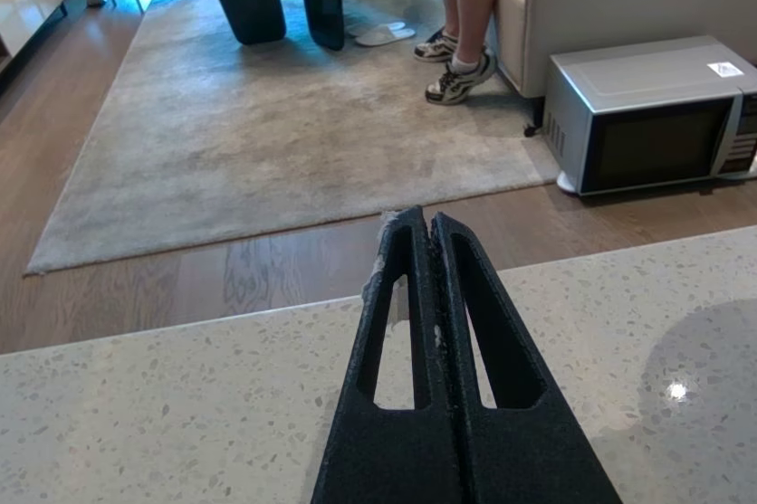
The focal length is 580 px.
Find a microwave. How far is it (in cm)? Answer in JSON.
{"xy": [660, 108], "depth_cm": 145.7}
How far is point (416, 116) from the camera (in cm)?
211.5
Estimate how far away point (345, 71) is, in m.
2.47
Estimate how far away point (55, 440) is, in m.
0.23
